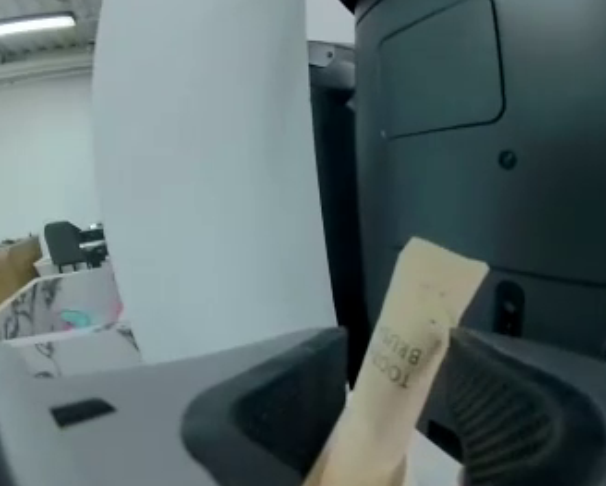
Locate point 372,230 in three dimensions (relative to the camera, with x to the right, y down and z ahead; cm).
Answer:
(9.1, -1.6, 36.8)

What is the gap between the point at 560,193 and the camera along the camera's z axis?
0.141 meters

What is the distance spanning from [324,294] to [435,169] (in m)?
0.218

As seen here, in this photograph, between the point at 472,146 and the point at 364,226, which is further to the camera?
the point at 364,226

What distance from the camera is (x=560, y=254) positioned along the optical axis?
0.152m

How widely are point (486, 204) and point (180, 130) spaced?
310mm

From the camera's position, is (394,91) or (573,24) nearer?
(573,24)

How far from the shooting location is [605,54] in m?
0.083

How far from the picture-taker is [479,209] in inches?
8.21

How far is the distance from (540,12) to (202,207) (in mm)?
362

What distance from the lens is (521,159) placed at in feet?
0.529

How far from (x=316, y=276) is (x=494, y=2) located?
35.7cm

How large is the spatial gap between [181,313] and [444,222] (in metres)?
0.294

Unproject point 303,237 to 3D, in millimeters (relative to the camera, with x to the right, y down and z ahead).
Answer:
(1, -7, 353)

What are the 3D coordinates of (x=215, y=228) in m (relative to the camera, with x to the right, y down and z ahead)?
(-0.095, -0.014, 0.315)

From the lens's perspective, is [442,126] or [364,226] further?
[364,226]

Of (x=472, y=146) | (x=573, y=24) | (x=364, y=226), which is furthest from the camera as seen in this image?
(x=364, y=226)

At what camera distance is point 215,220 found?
314 millimetres

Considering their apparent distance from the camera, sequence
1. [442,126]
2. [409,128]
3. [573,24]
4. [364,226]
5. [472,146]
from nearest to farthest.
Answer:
[573,24], [472,146], [442,126], [409,128], [364,226]

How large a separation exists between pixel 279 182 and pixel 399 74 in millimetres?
185

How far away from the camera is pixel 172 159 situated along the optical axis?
28.7cm

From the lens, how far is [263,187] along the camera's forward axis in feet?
1.066

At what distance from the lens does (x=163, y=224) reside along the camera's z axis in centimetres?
29.7
